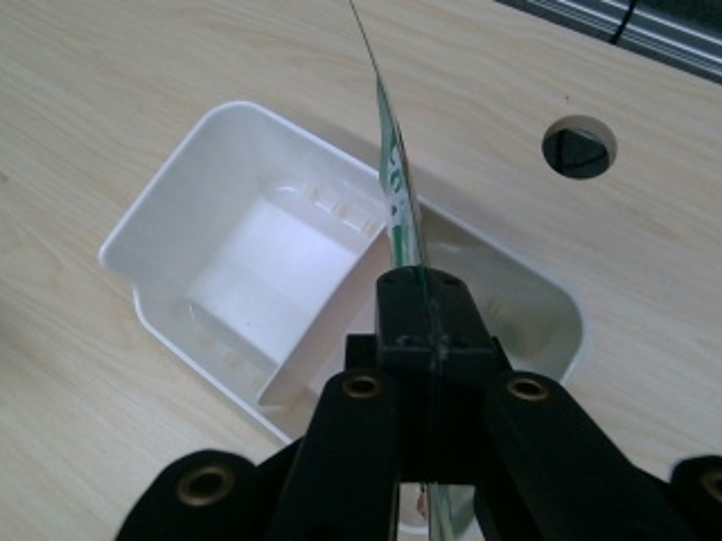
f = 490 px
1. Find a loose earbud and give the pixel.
Not in this picture
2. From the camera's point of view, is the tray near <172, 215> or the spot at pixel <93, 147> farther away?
spot at pixel <93, 147>
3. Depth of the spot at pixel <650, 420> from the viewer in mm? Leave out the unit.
287
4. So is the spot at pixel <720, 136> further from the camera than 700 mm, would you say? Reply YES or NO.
NO
